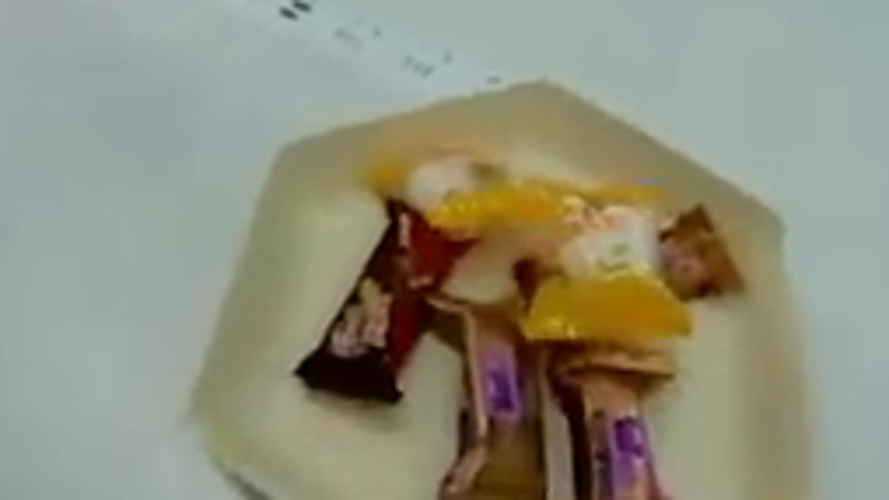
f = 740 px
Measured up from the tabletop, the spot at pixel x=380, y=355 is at 2.1 cm.
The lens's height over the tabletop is 22.9 cm.
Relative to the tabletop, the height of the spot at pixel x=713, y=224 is 1.8 cm.
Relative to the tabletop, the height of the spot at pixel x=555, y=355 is 1.8 cm.
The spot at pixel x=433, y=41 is 0.0 cm above the tabletop.
